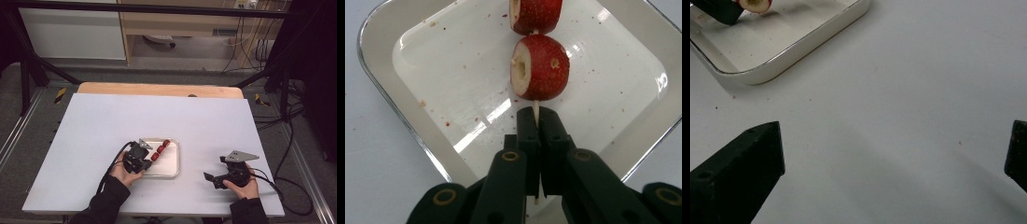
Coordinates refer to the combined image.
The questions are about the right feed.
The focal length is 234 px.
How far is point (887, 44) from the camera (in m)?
0.177
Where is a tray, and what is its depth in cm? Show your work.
Position in the image: (806, 43)
Opposite edges: (693, 50), (854, 21)
Span in pixels = sqrt((854 - 693)^2 + (50 - 21)^2) = 164 px
Actual span ≈ 12.8 cm
Distance from the camera = focal length * actual span / span in pixels = 234 * 12.8 / 164 = 18.3 cm
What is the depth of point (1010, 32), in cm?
16.6
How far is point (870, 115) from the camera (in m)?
0.142
